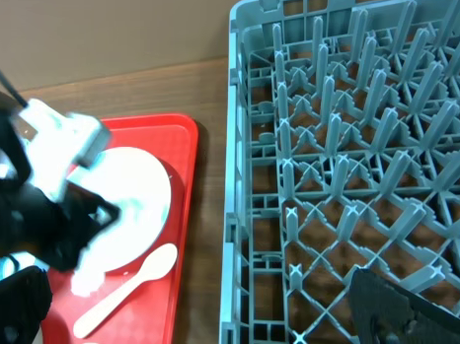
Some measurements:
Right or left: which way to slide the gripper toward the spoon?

left

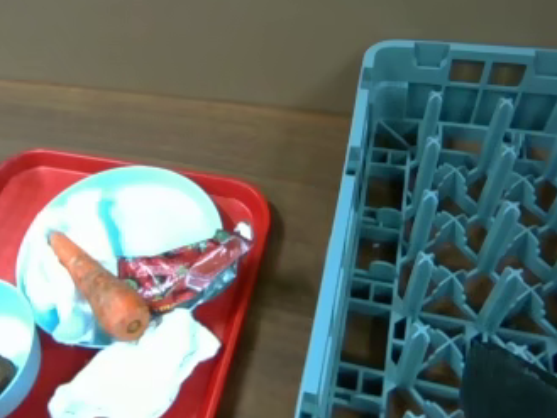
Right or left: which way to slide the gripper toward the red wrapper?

left

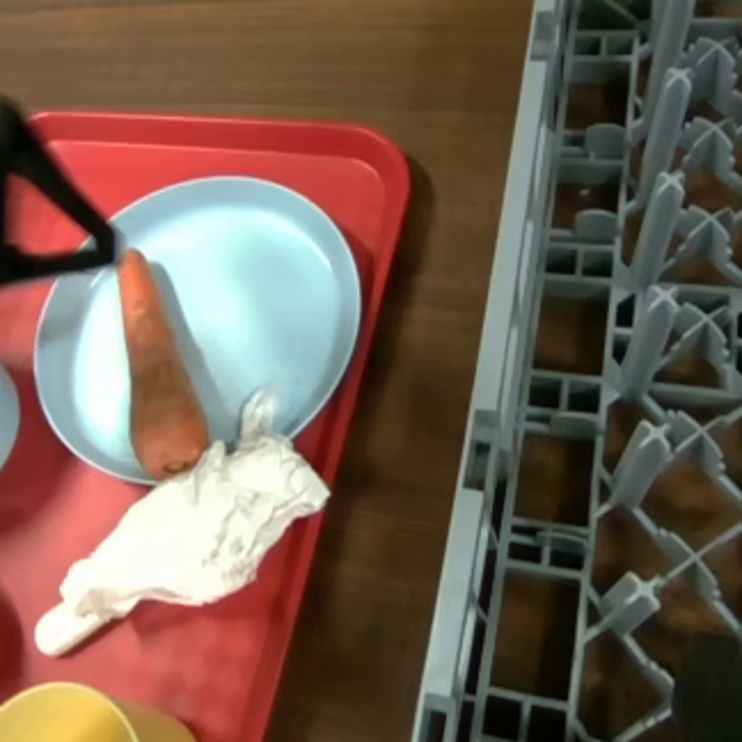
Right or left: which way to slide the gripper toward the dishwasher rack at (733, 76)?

right

